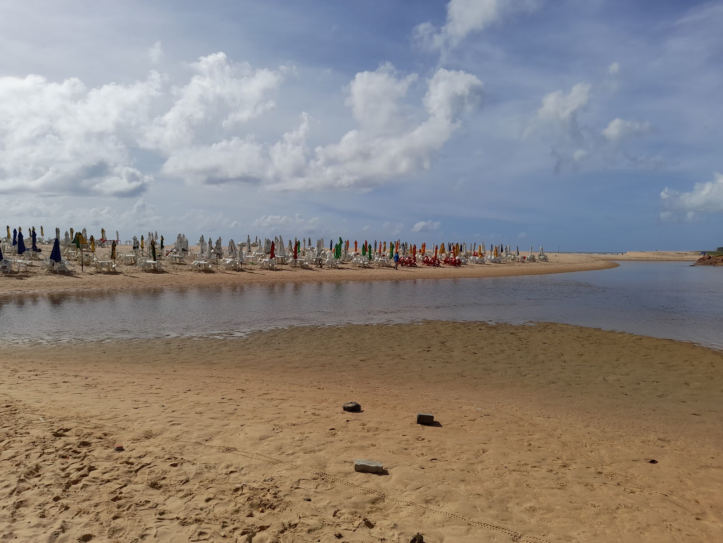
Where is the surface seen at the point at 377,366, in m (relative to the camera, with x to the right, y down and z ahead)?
(0.37, 2.13, 9.51)

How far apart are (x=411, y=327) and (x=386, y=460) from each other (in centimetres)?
939

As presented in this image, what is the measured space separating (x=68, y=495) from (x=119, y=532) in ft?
2.68

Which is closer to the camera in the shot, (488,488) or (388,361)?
(488,488)

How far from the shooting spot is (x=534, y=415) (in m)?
6.72

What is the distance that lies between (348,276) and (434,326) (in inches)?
725

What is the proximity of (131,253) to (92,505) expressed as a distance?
36658 mm

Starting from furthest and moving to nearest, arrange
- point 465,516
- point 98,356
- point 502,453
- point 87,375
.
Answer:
point 98,356 → point 87,375 → point 502,453 → point 465,516

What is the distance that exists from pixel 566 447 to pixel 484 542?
2588 millimetres

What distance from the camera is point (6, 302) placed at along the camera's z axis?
1845 centimetres

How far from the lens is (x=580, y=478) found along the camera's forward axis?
15.6 feet

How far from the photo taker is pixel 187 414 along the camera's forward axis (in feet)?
19.5

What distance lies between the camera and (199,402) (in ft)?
21.5

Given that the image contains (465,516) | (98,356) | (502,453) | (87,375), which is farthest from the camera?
(98,356)

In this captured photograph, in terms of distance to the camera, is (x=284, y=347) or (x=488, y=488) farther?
(x=284, y=347)

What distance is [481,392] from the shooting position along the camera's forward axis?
25.7 feet

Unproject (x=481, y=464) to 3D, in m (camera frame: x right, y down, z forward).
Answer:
(1.38, 2.22, 4.88)

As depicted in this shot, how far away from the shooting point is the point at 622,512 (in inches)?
162

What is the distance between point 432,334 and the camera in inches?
512

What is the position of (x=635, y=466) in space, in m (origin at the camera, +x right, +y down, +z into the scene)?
(3.32, 2.36, 5.15)

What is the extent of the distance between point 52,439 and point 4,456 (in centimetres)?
48

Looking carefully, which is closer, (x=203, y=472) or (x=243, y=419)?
(x=203, y=472)

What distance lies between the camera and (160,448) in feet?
15.8
